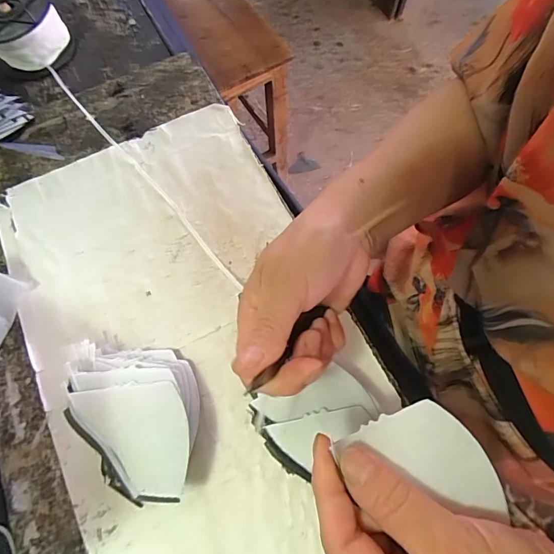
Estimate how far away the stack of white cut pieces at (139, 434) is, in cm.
29.3
